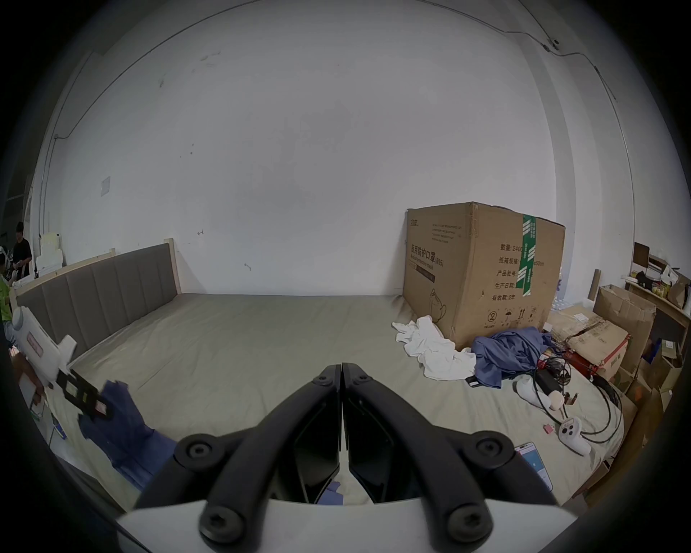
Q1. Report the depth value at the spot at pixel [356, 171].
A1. 39.7 inches

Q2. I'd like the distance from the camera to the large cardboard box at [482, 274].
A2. 20.8 inches

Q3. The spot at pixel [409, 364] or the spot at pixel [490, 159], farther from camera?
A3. the spot at pixel [490, 159]

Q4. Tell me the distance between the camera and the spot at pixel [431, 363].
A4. 20.8 inches

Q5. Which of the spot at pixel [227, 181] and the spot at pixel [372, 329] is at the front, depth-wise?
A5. the spot at pixel [372, 329]

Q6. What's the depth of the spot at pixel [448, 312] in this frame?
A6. 24.9 inches

